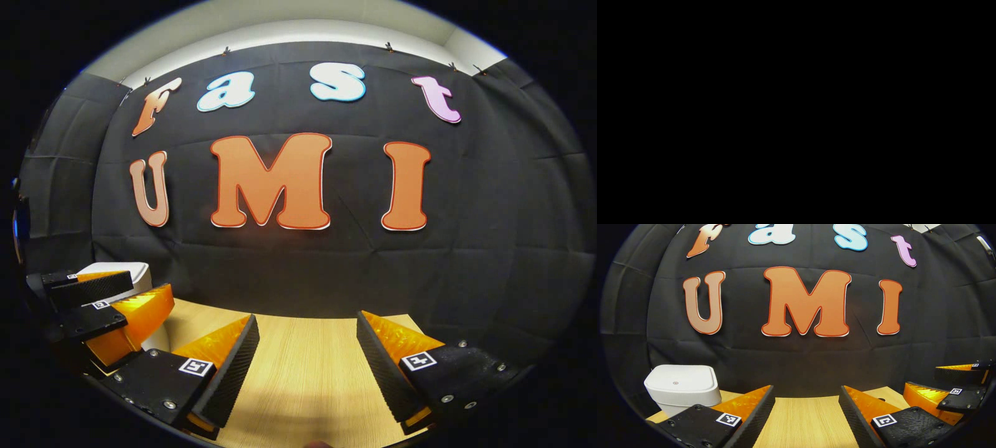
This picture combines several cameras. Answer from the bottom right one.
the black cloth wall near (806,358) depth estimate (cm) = 58.6
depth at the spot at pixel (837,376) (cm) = 60.6
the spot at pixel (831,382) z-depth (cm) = 61.2
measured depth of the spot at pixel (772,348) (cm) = 57.8
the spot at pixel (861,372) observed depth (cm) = 60.3
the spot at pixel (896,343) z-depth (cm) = 56.7
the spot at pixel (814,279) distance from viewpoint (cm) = 51.2
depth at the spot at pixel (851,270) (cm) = 50.2
